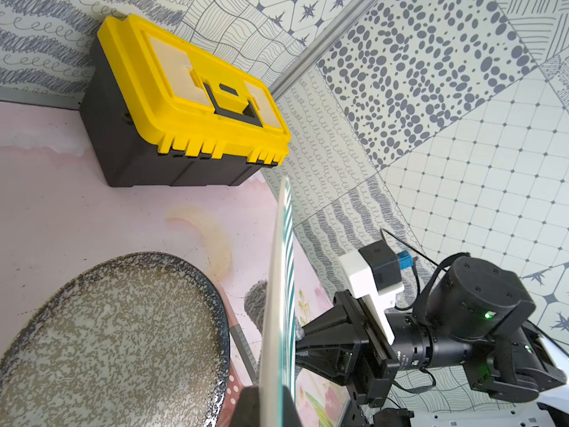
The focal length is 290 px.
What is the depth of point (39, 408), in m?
0.23
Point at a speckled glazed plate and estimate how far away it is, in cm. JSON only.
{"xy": [98, 409], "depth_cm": 27.1}
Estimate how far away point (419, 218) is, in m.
0.72
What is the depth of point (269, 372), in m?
0.07
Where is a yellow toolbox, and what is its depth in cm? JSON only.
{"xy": [184, 121], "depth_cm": 38.2}
